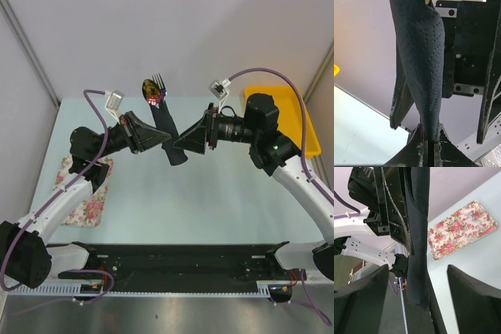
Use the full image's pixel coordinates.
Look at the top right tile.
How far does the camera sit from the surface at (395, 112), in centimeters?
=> It's roughly 17.8 cm from the lens.
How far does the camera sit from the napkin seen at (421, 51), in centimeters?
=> It's roughly 9.5 cm from the lens.
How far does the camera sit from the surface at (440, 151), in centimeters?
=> It's roughly 9.3 cm from the lens.
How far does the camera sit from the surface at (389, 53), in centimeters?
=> It's roughly 81.0 cm from the lens.
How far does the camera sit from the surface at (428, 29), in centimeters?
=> It's roughly 9.2 cm from the lens.
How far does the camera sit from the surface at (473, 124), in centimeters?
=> It's roughly 89.9 cm from the lens.
